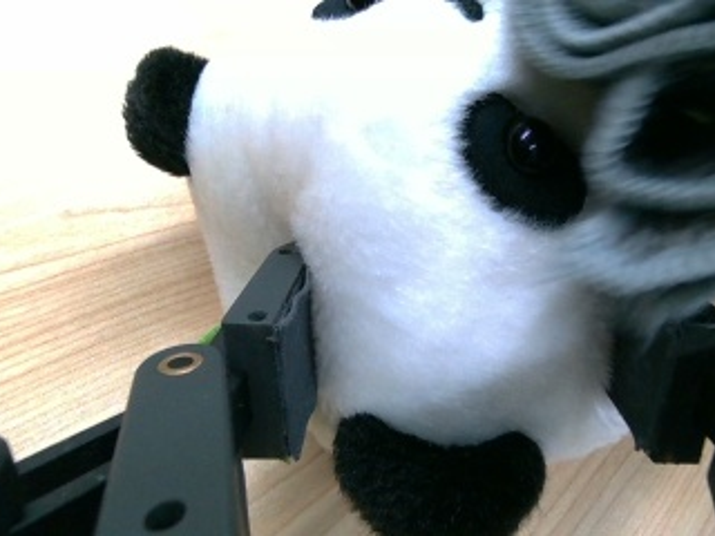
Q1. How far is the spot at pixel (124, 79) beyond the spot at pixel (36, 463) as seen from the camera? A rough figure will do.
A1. 14cm.

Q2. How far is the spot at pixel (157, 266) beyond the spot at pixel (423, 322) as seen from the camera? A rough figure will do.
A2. 8cm.

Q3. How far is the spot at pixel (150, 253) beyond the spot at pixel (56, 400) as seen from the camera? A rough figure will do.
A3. 3cm.

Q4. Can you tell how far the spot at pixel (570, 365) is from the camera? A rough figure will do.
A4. 8cm.

